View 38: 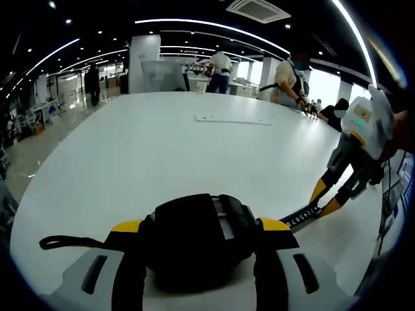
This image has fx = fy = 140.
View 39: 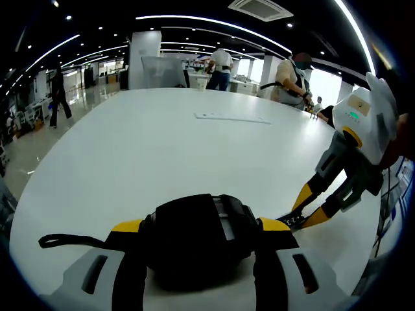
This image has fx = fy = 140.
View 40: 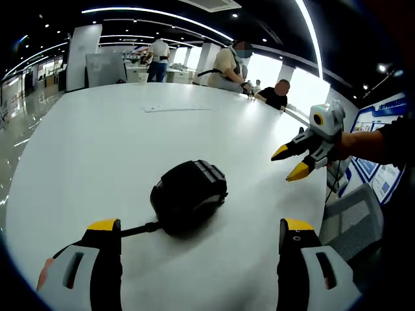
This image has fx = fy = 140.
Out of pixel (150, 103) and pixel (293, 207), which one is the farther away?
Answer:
Pixel (150, 103).
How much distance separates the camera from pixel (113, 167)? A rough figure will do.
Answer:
9 inches.
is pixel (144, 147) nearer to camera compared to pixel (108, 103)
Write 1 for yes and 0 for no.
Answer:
1
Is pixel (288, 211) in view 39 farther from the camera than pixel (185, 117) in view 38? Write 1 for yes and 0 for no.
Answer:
0
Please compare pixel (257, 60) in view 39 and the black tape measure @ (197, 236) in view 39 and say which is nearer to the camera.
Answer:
The black tape measure @ (197, 236) in view 39.
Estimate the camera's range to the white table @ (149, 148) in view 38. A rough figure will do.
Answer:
11 inches.
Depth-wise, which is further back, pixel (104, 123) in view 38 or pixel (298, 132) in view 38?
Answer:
Pixel (298, 132) in view 38.
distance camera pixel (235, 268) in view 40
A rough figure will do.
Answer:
5 inches.
